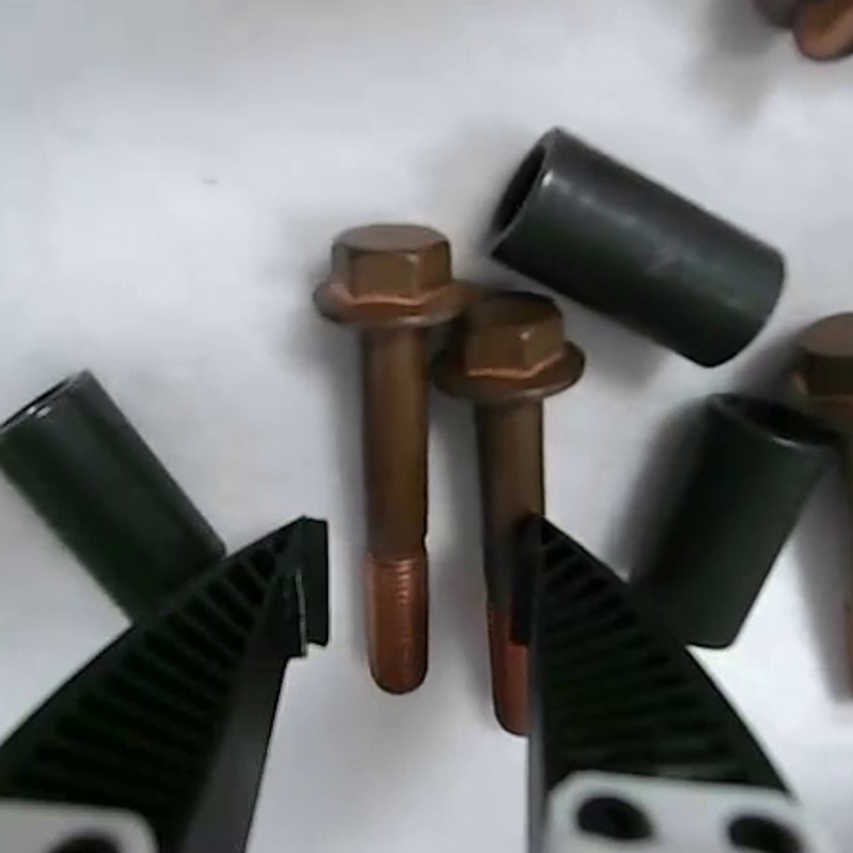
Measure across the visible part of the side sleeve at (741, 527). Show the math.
Physical size ≈ 1.6 cm
Opposite edges: (674, 494), (782, 548)
Size in the image = √((782 - 674)² + (548 - 494)²) = 121 px
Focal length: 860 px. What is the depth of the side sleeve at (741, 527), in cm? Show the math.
Depth = focal length · physical size / size in the image = 860 · 1.6 / 121 = 11.4 cm
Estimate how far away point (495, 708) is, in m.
0.14
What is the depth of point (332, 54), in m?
0.11
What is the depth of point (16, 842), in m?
0.07
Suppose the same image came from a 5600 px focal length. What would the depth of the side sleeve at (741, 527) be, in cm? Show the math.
Depth = focal length · physical size / size in the image = 5600 · 1.6 / 121 = 74.0 cm
